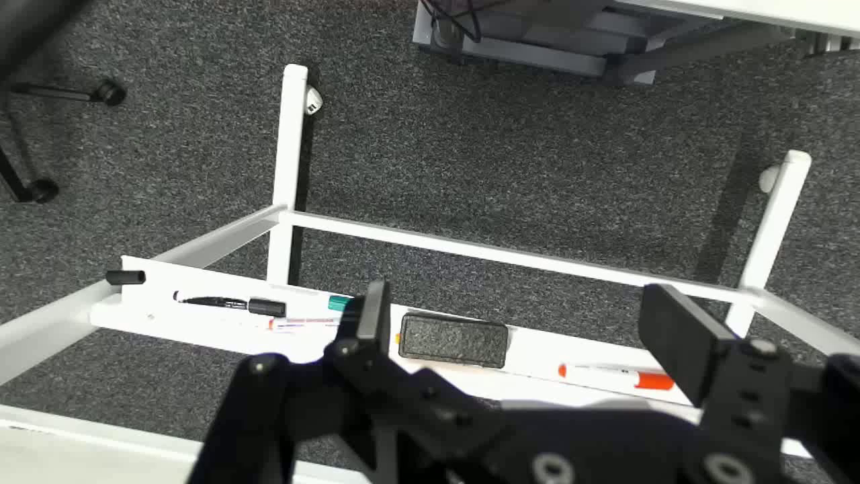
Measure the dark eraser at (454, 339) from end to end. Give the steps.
True span ≈ 12.5 cm
Endpoints: (400, 333), (507, 346)
Apparent span = √((507 - 400)² + (346 - 333)²) = 108 px
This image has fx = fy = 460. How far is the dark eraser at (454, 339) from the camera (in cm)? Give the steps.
Distance = focal length × true span / apparent span = 460 × 12.5 / 108 = 53.2 cm
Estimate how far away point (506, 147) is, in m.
1.28
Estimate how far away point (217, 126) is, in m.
1.31
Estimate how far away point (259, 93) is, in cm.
128.2
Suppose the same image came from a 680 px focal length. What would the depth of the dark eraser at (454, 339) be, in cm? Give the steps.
Distance = focal length × true span / apparent span = 680 × 12.5 / 108 = 78.7 cm
